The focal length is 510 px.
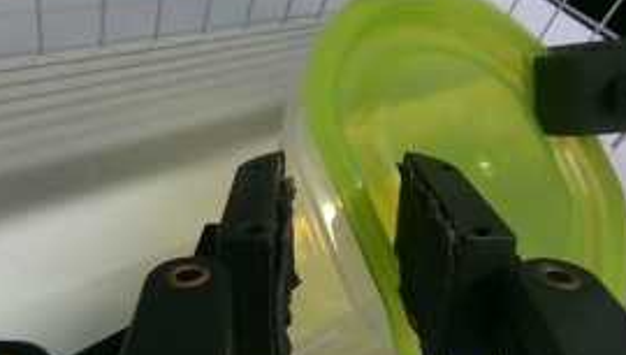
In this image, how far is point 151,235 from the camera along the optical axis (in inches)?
6.27

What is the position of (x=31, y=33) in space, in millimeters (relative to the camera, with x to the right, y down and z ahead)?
(-118, -60, 207)

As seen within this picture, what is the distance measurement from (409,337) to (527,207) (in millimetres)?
79

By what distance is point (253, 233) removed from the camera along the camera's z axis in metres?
0.074

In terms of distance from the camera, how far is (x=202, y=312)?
6.2 centimetres

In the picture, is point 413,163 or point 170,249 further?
point 170,249

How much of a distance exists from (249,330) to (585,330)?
4.5cm

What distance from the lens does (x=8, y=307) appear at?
13.1 cm

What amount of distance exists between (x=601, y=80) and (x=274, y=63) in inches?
5.74

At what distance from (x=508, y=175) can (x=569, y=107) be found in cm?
2.6

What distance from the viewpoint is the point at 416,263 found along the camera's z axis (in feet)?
0.301

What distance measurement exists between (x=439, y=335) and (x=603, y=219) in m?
0.111

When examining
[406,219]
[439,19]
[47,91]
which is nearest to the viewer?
[406,219]

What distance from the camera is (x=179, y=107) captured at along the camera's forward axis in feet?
0.671

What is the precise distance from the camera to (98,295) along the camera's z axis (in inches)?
5.53

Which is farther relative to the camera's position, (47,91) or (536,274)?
(47,91)

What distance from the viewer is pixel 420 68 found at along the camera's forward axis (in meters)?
0.160

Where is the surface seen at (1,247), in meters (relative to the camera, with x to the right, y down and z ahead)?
(-0.090, 0.020, 0.141)

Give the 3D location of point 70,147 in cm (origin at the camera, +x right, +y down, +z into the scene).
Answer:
(-8.5, -1.1, 17.4)

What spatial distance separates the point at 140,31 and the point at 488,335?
205 mm

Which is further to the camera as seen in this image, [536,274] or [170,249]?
[170,249]

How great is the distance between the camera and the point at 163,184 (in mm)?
175

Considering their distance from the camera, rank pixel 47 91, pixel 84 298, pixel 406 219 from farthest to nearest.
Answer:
pixel 47 91 > pixel 84 298 > pixel 406 219
